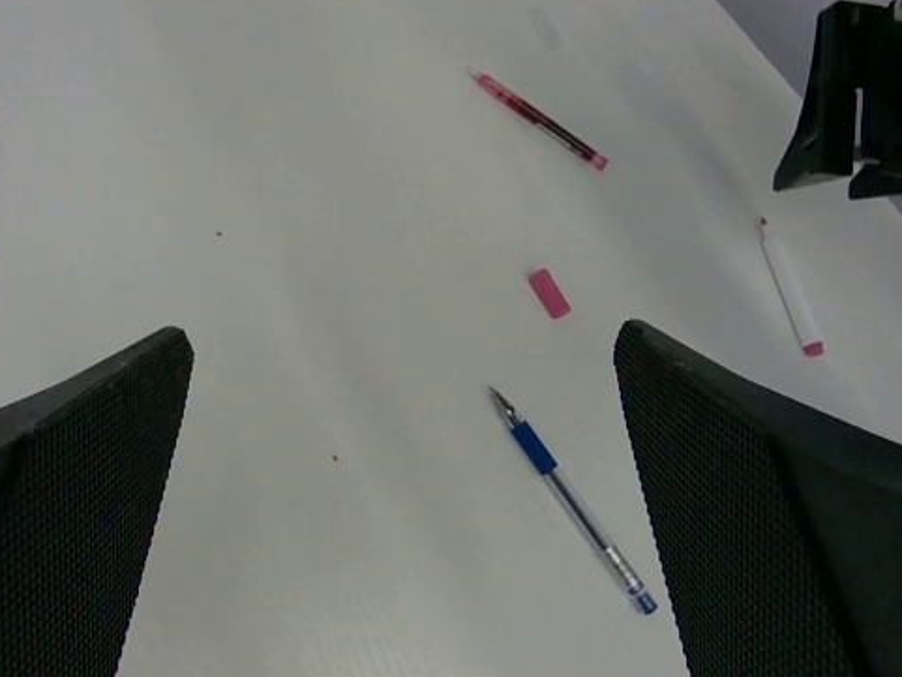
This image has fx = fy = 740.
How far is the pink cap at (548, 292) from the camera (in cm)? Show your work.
Real size ≈ 3.1 cm
Edges: (536, 273), (563, 316)
Apparent size = √((563 − 536)² + (316 − 273)²) = 51 px
Distance from the camera = focal length × real size / apparent size = 740 × 3.1 / 51 = 45.0 cm
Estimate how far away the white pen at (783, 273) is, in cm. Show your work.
Real size ≈ 11.3 cm
Edges: (761, 218), (816, 356)
Apparent size = √((816 − 761)² + (356 − 218)²) = 149 px
Distance from the camera = focal length × real size / apparent size = 740 × 11.3 / 149 = 56.1 cm
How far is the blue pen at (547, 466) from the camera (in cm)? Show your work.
Real size ≈ 13.8 cm
Edges: (490, 387), (651, 610)
Apparent size = √((651 − 490)² + (610 − 387)²) = 275 px
Distance from the camera = focal length × real size / apparent size = 740 × 13.8 / 275 = 37.1 cm
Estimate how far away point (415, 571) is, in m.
0.347
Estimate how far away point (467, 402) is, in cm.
40.2
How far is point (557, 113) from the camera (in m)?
0.554
